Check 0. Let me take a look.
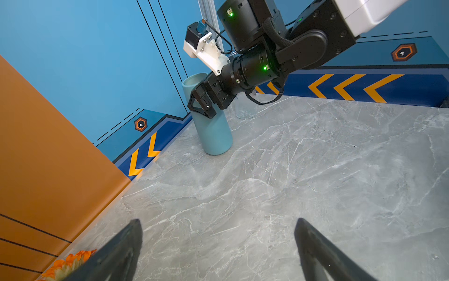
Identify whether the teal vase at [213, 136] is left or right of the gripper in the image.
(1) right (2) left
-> 2
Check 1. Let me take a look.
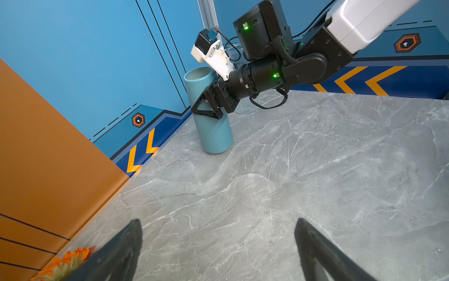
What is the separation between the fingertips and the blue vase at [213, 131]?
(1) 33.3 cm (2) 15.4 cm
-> 1
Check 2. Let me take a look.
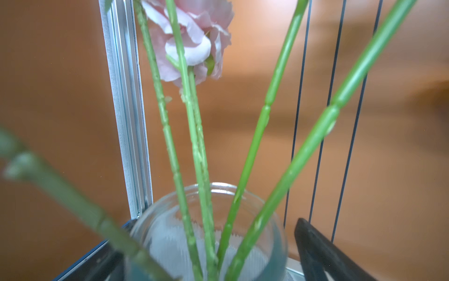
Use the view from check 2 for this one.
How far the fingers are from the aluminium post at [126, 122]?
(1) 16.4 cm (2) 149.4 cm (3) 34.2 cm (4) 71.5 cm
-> 3
